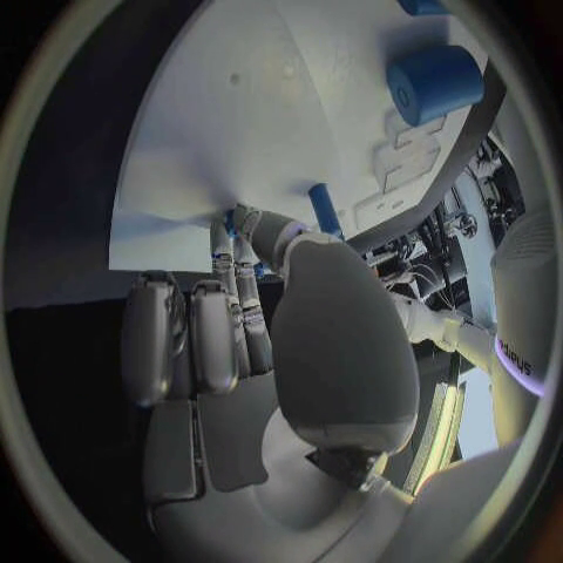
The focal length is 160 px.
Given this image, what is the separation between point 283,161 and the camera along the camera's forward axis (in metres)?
0.090

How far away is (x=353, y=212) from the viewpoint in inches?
8.29

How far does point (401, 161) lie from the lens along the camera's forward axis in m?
0.100

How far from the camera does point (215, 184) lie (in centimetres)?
8.7

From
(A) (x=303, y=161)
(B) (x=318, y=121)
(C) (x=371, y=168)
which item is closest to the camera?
(B) (x=318, y=121)

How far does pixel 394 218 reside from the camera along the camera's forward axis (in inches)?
12.14

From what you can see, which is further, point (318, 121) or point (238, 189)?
point (238, 189)

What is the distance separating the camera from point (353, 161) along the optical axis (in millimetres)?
116

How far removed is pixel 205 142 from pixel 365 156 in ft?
0.424

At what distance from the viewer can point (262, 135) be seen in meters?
0.071

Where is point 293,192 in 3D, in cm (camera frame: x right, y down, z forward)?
(1.4, -5.8, 12.2)

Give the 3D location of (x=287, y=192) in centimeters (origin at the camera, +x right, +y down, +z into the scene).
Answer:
(0.9, -5.7, 12.1)

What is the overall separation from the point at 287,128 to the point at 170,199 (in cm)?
7.8

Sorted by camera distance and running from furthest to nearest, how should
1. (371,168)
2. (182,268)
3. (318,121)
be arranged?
(182,268) > (371,168) > (318,121)

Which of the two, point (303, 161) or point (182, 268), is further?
point (182, 268)

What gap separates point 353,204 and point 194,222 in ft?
0.631

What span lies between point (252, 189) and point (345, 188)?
0.107 metres

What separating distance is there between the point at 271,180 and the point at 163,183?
70 millimetres

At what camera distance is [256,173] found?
0.092 metres

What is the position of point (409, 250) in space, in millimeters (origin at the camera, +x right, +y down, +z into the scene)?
(1170, -218, 1093)

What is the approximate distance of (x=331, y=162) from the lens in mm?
105

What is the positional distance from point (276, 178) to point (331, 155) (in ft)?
0.144

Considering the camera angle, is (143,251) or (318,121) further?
(143,251)
